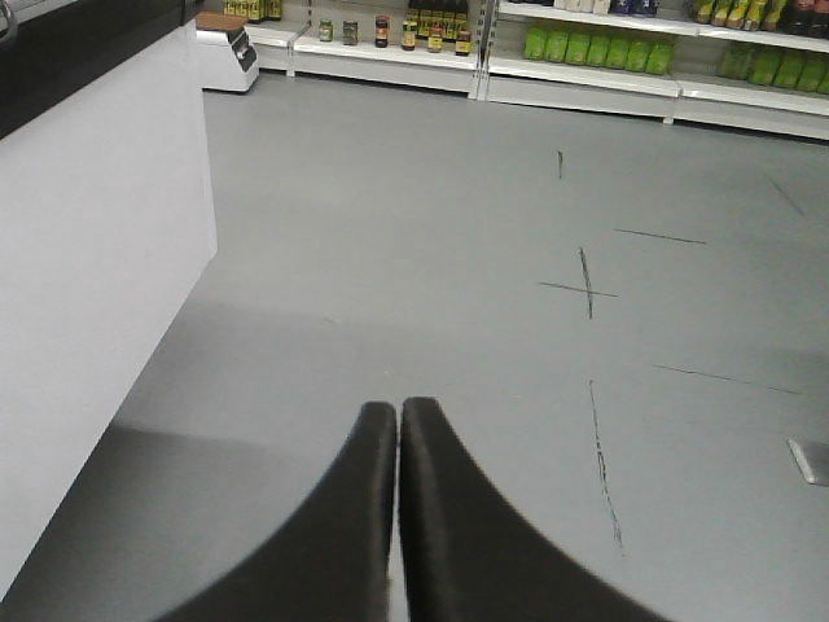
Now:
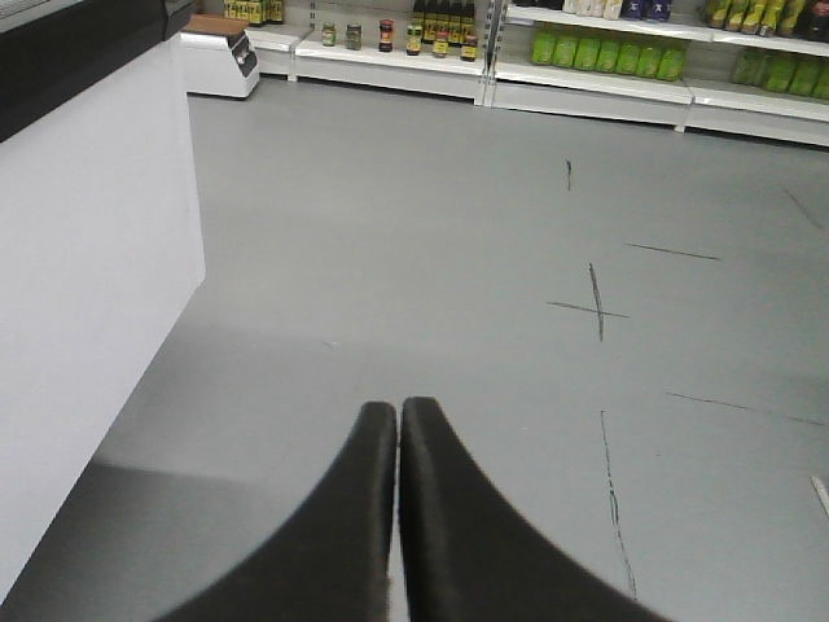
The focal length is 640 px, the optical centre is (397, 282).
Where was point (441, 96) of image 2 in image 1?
[436, 90]
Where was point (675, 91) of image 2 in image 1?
[663, 84]
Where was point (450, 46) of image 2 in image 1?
[444, 41]
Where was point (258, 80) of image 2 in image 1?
[257, 75]
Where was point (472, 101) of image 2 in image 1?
[466, 95]
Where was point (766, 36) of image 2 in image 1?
[750, 31]
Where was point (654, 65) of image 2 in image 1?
[643, 59]
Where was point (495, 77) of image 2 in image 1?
[488, 71]
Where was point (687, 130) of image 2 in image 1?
[675, 122]
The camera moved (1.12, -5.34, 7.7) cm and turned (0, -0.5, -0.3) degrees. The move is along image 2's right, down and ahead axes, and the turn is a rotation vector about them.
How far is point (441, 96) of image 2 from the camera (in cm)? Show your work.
Same point in image 1: (436, 90)
Lens distortion: small
Corrected for the turn = (436, 90) rotated by (0, 0.5, 0.3) degrees = (443, 90)
Shift in y = 90 − 96 = -6 px, too small to triangulate
Estimated depth ≈ 314.5 cm
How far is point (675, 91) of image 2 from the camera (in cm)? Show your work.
Same point in image 1: (663, 84)
Lens distortion: small
Corrected for the turn = (663, 84) rotated by (0, 0.5, 0.3) degrees = (671, 85)
Shift in y = 85 − 91 = -6 px, too small to triangulate
Estimated depth ≈ 302.0 cm
